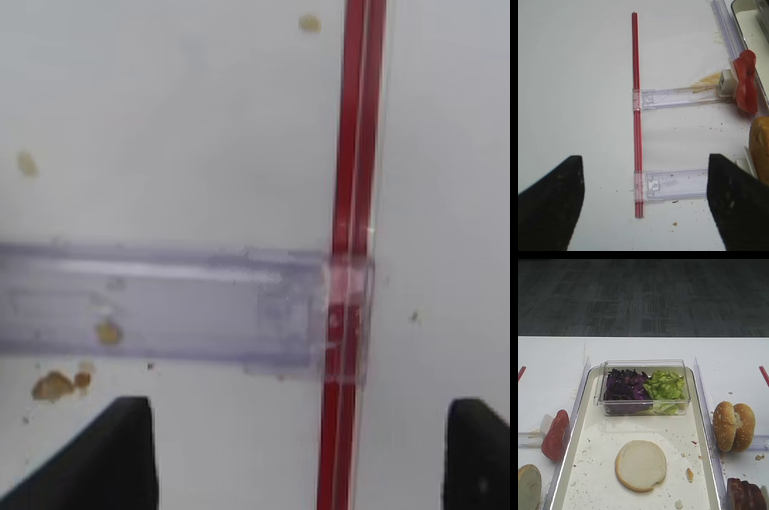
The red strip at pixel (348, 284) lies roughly 8.7 cm from the fingertips.
